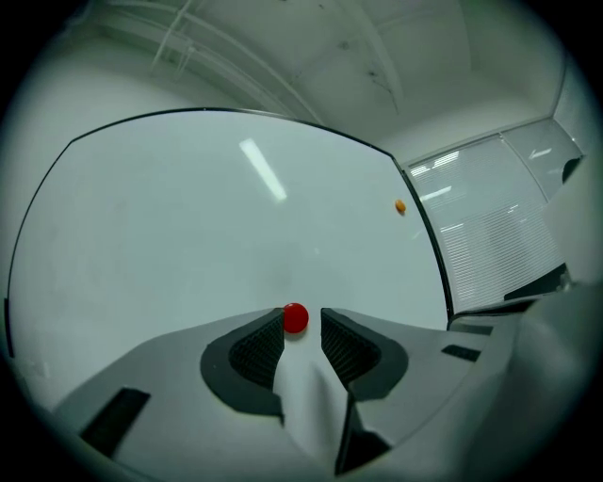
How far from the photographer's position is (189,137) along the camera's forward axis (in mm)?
179

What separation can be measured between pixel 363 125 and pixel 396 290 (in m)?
2.47

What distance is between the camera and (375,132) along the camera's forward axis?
1.58 m

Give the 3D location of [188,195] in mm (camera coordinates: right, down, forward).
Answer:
(-145, -56, 148)

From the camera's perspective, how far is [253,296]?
0.441 feet

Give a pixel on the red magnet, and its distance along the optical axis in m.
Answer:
(294,319), 0.132 m

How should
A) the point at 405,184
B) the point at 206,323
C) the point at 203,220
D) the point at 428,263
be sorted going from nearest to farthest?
the point at 206,323, the point at 203,220, the point at 428,263, the point at 405,184

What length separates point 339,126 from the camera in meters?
1.94

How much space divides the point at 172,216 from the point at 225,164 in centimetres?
10.5

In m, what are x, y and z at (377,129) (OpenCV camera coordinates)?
(1.031, -1.545, 1.559)

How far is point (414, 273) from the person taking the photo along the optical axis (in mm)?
219

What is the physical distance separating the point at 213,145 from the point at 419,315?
45.5 centimetres

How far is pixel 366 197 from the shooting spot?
9.84 inches

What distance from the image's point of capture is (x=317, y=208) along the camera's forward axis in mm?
201

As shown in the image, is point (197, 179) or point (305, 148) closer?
point (197, 179)

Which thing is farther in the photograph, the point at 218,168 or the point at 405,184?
the point at 405,184

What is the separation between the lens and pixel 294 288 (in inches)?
5.90

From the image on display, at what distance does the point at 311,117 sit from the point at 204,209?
231.5 cm
